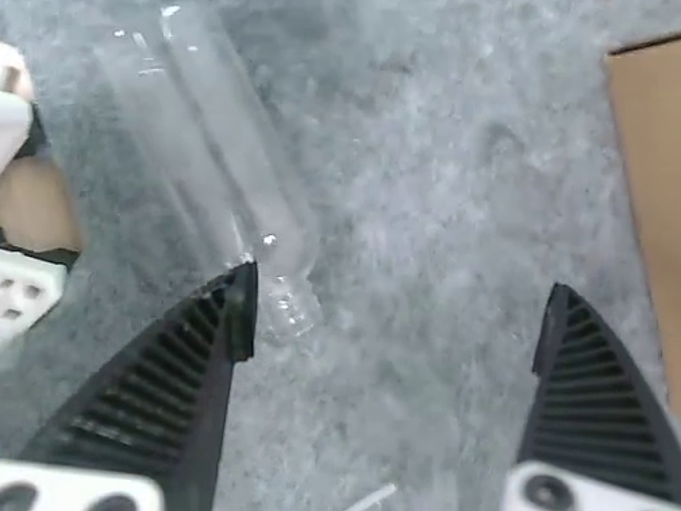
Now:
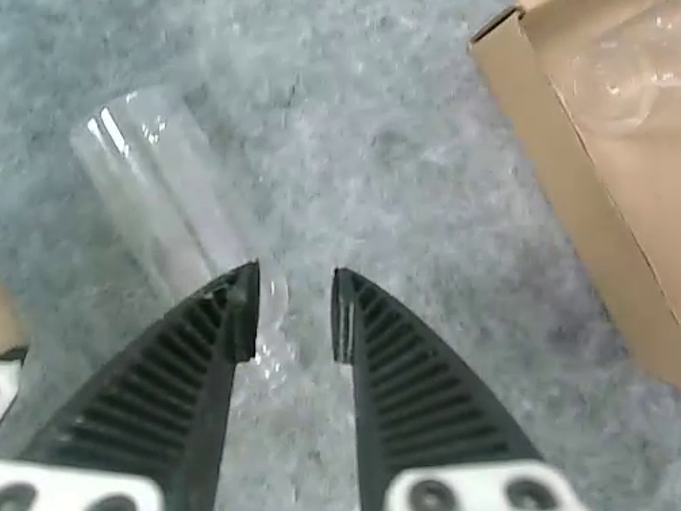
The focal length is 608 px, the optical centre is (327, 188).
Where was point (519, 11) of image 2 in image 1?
out of view
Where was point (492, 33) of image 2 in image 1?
[642, 51]
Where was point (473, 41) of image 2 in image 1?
[610, 53]
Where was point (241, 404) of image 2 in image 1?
[283, 361]
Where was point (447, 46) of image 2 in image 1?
[581, 51]
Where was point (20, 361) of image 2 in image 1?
[68, 266]
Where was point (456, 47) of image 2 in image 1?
[589, 55]
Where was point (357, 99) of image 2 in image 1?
[475, 82]
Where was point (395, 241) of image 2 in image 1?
[474, 238]
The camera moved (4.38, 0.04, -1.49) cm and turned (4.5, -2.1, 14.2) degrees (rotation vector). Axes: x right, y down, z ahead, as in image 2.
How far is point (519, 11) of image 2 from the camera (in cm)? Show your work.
Same point in image 1: out of view, so can't triangulate
Depth by eye ≈ 20.6 cm
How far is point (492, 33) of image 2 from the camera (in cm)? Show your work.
Same point in image 1: (642, 51)
Lens distortion: small
With the camera's turn undone = (642, 51) rotated by (-4.5, 2.1, -14.2) degrees = (626, 23)
Parallax in x = 626 − 492 = 134 px
Pixels from centre = 626 − 327 = 299 px
Depth = (focal length × move right − pixels from centre × move ahead) / parallax = (608 × 4.38 − 299 × (-1.49)) / 134 = (2663.04 − (-445.51)) / 134 = 3108.55 / 134 = 23.2 cm
